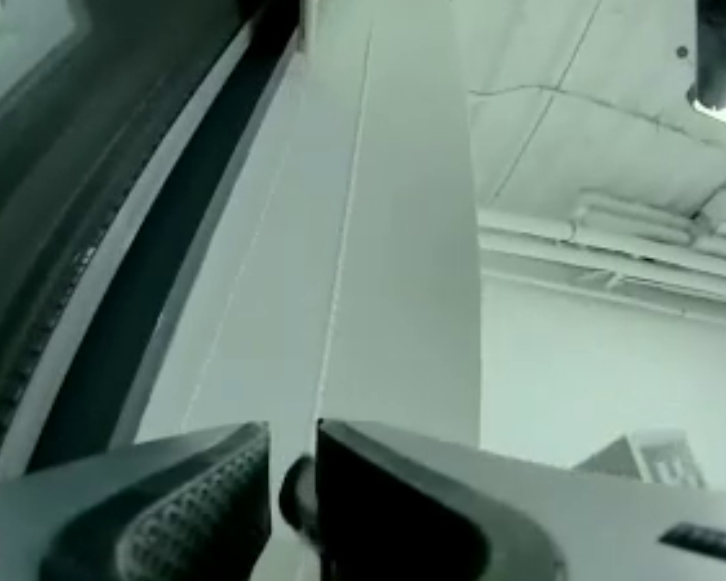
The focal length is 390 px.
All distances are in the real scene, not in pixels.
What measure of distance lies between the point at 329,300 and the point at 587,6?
1767mm

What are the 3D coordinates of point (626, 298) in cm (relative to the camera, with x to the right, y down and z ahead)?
(170.4, 8.8, 235.9)

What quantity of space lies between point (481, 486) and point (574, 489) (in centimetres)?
1.8

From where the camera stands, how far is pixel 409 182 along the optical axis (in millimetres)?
374

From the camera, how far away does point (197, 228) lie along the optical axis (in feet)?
0.933

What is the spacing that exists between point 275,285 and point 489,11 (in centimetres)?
165.0

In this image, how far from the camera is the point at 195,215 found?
0.288 m

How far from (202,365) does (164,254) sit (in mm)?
88

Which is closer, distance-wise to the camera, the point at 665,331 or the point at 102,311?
the point at 102,311

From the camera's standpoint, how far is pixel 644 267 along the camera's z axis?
6.986ft

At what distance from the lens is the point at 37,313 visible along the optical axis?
0.180 metres

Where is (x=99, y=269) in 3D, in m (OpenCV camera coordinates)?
(-0.167, -0.009, 0.215)

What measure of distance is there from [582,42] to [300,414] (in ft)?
6.197

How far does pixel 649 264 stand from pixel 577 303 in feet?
1.619

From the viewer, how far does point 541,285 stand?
91.58 inches

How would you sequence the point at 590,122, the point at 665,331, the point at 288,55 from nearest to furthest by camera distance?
the point at 288,55 → the point at 590,122 → the point at 665,331

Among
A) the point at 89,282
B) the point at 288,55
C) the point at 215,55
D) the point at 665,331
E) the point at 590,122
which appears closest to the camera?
the point at 89,282

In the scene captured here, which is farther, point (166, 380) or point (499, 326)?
point (499, 326)

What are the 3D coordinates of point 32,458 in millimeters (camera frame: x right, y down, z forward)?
(-187, 106, 175)

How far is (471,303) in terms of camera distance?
1.041ft

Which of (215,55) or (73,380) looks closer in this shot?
(73,380)

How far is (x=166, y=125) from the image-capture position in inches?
10.56

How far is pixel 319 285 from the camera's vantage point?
30.9 cm
